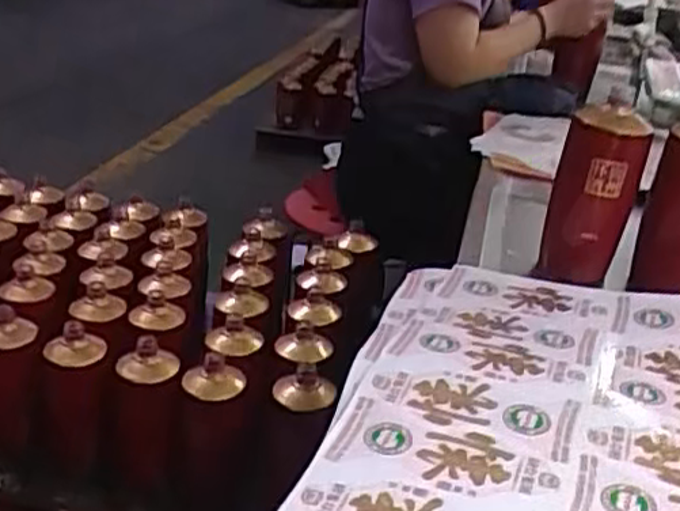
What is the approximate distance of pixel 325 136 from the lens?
112.17 inches

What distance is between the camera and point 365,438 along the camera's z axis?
0.612m

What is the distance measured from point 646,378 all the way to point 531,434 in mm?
142

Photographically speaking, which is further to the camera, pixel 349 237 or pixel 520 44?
pixel 520 44

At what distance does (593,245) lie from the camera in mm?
932

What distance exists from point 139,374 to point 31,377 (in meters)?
0.138

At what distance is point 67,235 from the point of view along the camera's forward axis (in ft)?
4.376

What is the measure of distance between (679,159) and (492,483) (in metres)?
0.499

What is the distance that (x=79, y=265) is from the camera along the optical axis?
125.5 cm

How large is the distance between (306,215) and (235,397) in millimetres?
747

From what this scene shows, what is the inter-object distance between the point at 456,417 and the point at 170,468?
563 millimetres

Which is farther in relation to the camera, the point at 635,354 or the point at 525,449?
the point at 635,354

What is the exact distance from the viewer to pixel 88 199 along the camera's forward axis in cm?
144.6

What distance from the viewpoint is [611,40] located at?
7.215ft

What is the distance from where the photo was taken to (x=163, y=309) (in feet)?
3.743

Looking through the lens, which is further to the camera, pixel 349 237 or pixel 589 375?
pixel 349 237

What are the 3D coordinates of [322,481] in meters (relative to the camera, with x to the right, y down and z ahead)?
(-0.012, 0.151, 0.565)

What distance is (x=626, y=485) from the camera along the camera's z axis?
0.575 m

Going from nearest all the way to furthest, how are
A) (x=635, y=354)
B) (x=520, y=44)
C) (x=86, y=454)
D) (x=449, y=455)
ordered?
(x=449, y=455), (x=635, y=354), (x=86, y=454), (x=520, y=44)

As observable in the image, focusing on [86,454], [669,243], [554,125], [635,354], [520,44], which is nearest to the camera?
[635,354]

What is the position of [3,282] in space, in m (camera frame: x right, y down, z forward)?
(-0.494, 0.039, 1.230)

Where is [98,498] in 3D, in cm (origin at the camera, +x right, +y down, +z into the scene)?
(-31.7, 31.8, 110.3)

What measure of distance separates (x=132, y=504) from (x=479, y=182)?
638 millimetres
